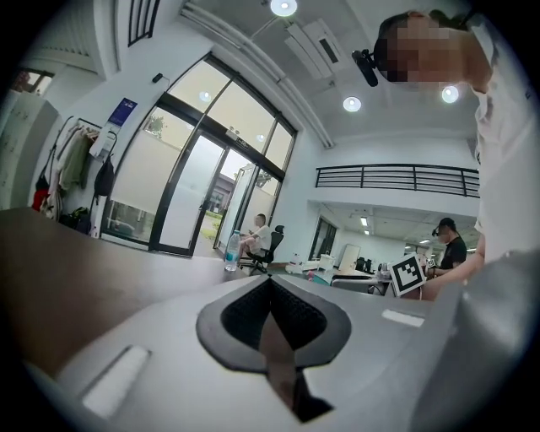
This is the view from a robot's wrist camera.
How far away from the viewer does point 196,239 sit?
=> 7.4 ft.
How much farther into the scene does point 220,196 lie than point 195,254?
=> 1.6 ft.
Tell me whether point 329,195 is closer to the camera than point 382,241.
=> Yes.
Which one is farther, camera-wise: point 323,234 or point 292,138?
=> Point 323,234.
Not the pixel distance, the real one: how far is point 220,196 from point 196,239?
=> 3.8 ft.
